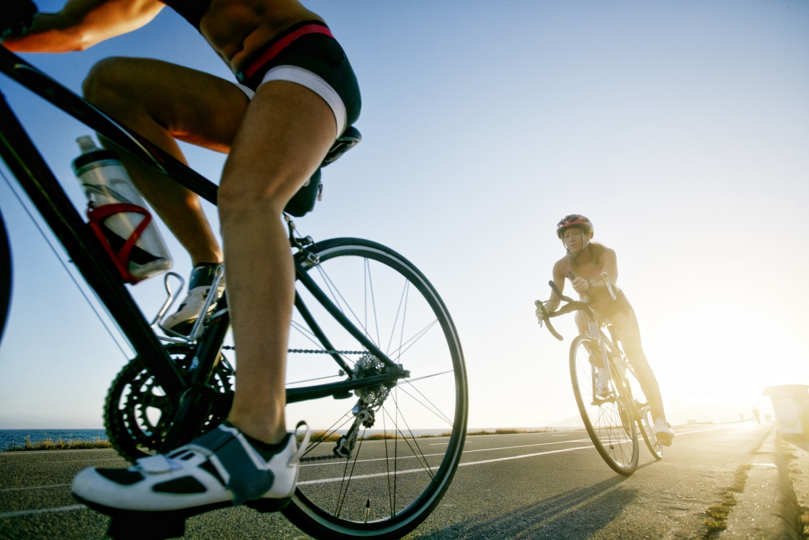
[request] Find the depth of the woman cyclist @ (x=604, y=306). Measure in centimeters.
[reply] 199.4 cm
[request] Relative to the camera, is the water bottle @ (x=120, y=214) farther off than the woman's cycling shoe @ (x=195, y=478)? True or false?
[reply] true
[request] Could you work out the distance between the spot at (x=69, y=25) and the water bottle @ (x=120, y=214)? Measure in centimeters.
[reply] 39.9 cm
[request] I'd like to know the distance between the woman cyclist @ (x=604, y=306) and the woman's cycling shoe @ (x=195, y=478). Measure in centimeters.
[reply] 186.7 cm
[request] Distance of the spot at (x=246, y=401) from the lens? Measure in centimeters.
[reply] 55.4 cm
[request] Report the depth value at the spot at (x=286, y=90). Measure in centimeters.
[reply] 65.9 cm
[request] What's the depth of the spot at (x=69, y=25) in this frame? Measure in centimeters.
[reply] 75.9 cm
